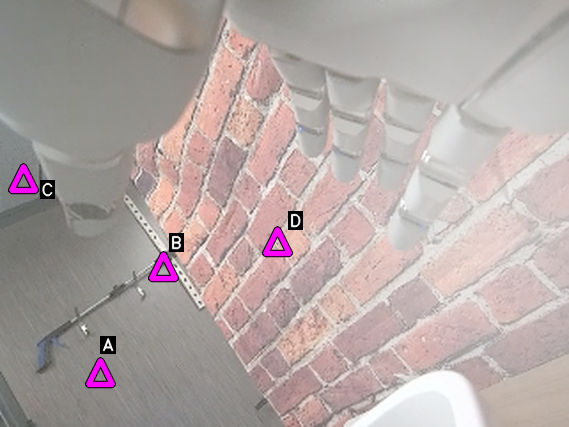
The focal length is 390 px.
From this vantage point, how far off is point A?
1.79 m.
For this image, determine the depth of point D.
0.82 m.
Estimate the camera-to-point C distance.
1.92 m.
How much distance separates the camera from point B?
2.18 m.
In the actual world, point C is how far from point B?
0.79 m.
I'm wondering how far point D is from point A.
1.37 m.
